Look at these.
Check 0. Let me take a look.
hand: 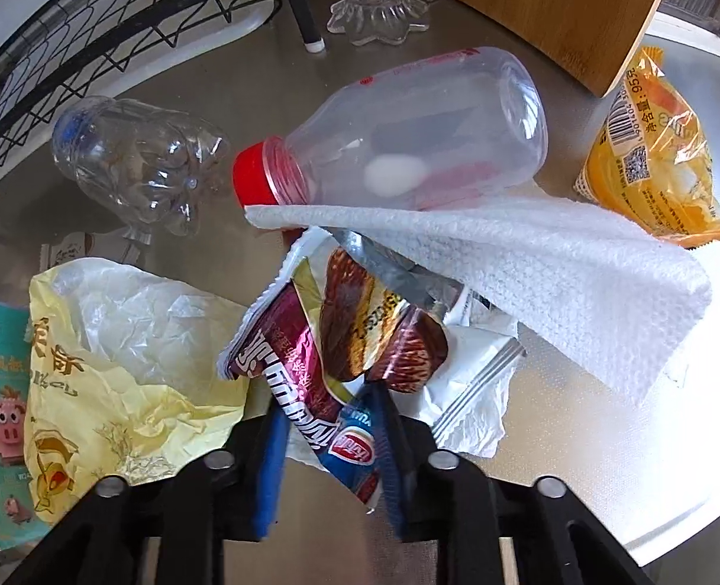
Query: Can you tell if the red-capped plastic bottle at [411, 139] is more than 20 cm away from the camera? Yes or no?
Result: No.
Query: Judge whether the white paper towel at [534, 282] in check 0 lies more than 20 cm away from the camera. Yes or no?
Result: No.
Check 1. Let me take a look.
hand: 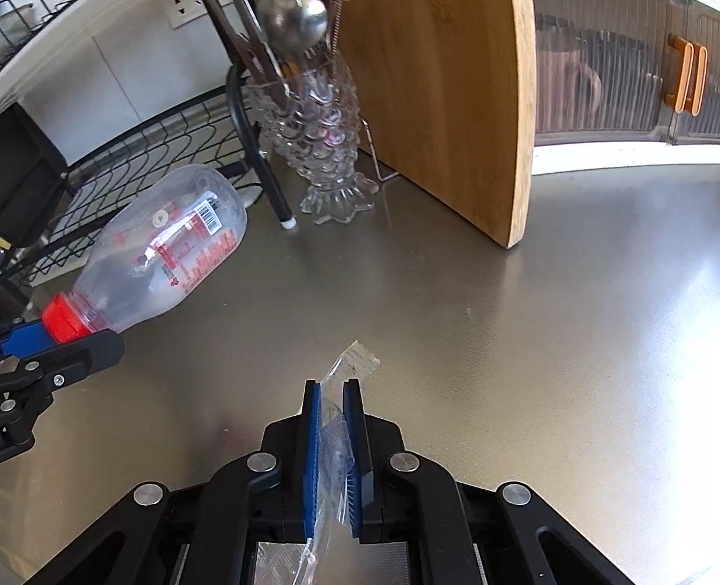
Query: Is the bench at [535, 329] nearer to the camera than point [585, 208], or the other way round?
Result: The bench at [535, 329].
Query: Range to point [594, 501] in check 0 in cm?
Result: Approximately 12.2 cm.
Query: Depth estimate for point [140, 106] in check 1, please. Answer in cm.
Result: Approximately 41.1 cm.
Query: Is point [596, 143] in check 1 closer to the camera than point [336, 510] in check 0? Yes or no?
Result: No.
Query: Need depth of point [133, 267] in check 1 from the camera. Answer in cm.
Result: Approximately 14.3 cm.
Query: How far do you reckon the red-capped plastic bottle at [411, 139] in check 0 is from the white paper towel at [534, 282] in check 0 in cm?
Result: Approximately 6.3 cm.
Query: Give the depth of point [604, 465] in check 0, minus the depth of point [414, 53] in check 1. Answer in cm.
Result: -6.5 cm.
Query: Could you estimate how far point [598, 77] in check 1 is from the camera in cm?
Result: Approximately 21.2 cm.
